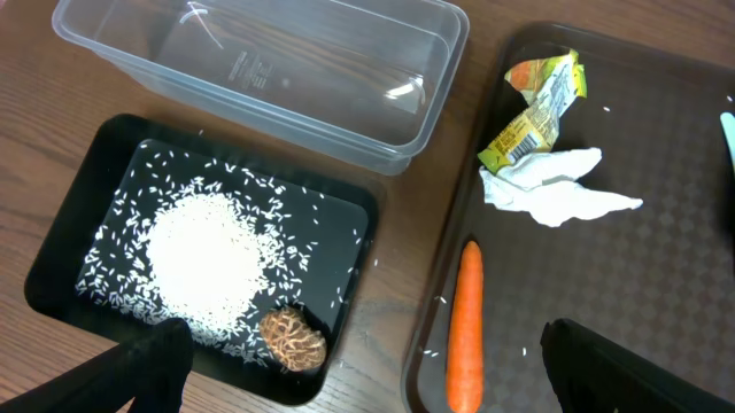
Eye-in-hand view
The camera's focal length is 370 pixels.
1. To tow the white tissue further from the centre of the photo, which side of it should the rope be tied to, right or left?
Right.
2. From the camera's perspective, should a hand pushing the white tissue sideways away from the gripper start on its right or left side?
Left.
